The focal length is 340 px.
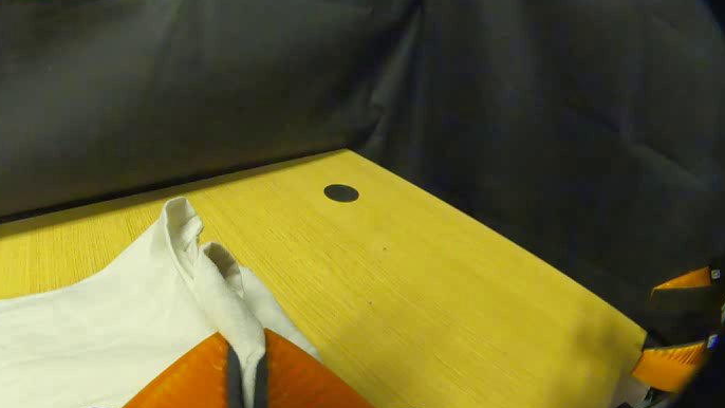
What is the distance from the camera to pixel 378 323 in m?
0.302

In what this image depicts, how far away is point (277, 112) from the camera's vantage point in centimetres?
44.7

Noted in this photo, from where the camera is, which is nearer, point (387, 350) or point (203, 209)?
point (387, 350)

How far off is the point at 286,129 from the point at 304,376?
1.425ft

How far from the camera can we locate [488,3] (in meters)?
0.567

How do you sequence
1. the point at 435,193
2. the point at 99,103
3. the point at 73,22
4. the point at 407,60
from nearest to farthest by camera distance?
the point at 73,22
the point at 99,103
the point at 407,60
the point at 435,193

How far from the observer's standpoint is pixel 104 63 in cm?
24.0

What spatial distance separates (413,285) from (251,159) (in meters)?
0.303

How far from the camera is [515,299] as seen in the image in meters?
0.366

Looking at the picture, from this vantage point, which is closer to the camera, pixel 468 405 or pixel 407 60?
pixel 468 405

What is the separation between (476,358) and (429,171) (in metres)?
0.552

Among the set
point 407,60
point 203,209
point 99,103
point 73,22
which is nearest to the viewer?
point 73,22

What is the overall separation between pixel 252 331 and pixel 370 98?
0.551 m

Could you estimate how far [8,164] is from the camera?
206mm

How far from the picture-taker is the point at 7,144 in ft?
0.642

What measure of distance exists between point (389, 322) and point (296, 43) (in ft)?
1.322

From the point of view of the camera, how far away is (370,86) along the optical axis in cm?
58.3

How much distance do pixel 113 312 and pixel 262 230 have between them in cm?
20.2

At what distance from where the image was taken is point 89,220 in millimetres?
323

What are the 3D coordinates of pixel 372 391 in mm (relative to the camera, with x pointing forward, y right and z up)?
(236, 21, -169)

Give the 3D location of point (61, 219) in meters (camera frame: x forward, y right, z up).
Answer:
(0.307, -0.378, -0.029)

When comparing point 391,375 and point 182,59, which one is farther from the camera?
point 182,59

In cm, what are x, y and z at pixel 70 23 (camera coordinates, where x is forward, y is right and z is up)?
(18.6, -26.0, 20.2)
